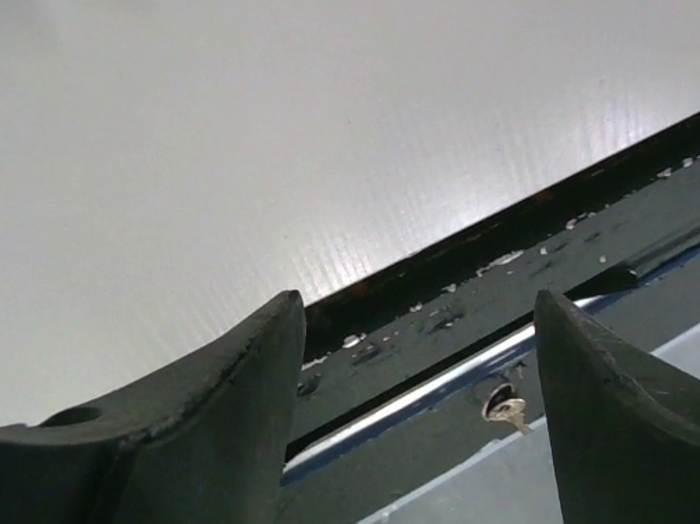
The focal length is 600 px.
The side offset from the fingertips to the small silver key works out to 45 mm to the right.
Projected onto the approach axis, the distance from the fingertips to the small silver key comes to 46 mm.
